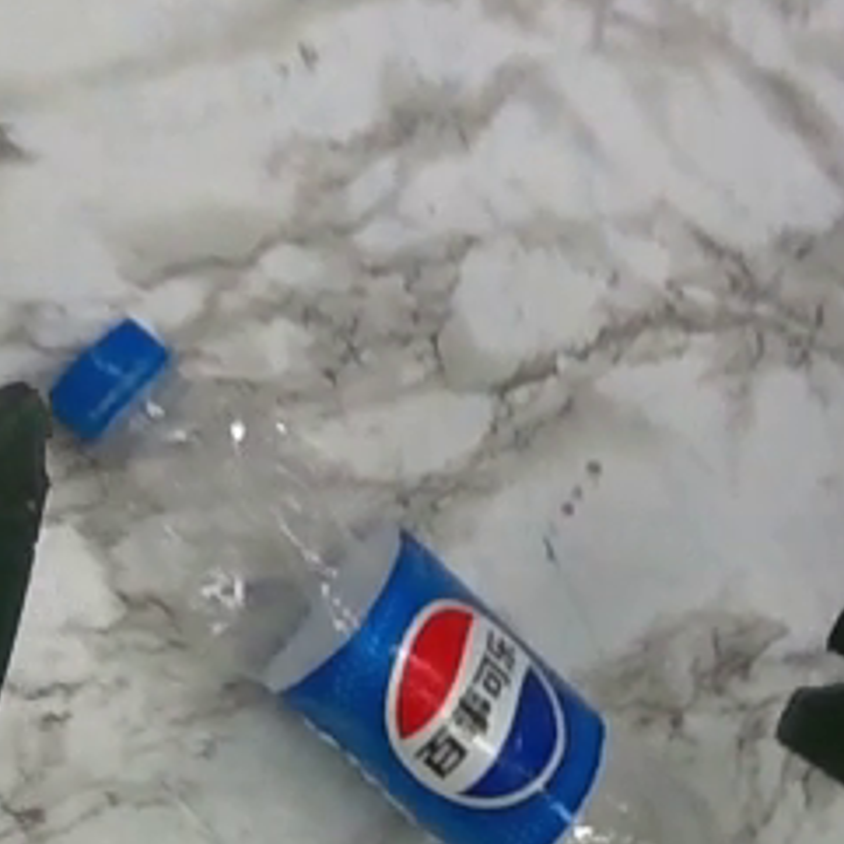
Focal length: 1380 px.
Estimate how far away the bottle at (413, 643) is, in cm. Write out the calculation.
Actual size: about 5.1 cm
Edges: (324, 733), (467, 589)
Size in the image = sqrt((467 - 324)^2 + (733 - 589)^2) = 203 px
Distance = focal length * actual size / size in the image = 1380 * 5.1 / 203 = 34.7 cm
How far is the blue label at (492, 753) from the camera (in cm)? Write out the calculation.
Actual size: about 7.6 cm
Edges: (358, 626), (570, 826)
Size in the image = sqrt((570 - 358)^2 + (826 - 626)^2) = 291 px
Distance = focal length * actual size / size in the image = 1380 * 7.6 / 291 = 36.0 cm
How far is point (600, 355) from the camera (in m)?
0.484
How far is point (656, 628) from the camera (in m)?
0.459
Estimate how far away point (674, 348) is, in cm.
50.8
